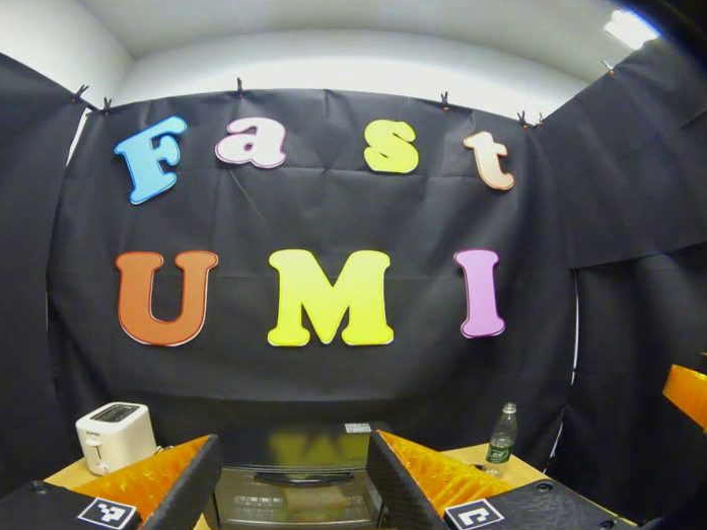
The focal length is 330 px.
(1) Let me check the distance from pixel x=429, y=133 to the white toaster near x=114, y=437.
Solution: Approx. 130.3 cm
(2) Does the white toaster near x=114, y=437 or pixel x=457, y=386 sit farther from the camera?
Solution: Pixel x=457, y=386
(3) distance from camera to pixel x=125, y=352?
Solution: Approx. 68.7 cm
(4) Q: distance between pixel x=515, y=333 and pixel x=125, y=352?
Solution: Approx. 114.4 cm
